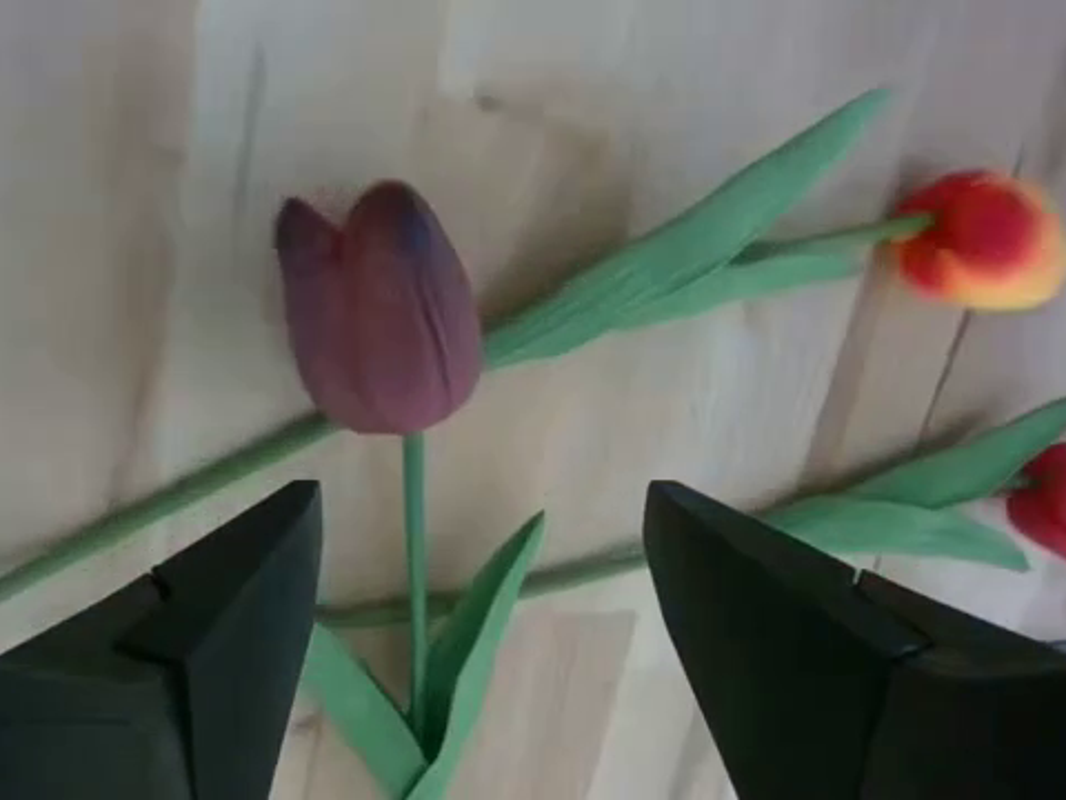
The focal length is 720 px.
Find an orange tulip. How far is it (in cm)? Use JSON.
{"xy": [987, 258], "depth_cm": 18.3}
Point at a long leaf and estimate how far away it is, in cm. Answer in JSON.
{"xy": [474, 630], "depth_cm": 18.4}
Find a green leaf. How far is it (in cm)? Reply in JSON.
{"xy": [336, 678], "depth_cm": 18.3}
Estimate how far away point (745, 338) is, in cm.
20.5
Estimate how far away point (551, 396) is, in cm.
19.3
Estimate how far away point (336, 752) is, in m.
0.21
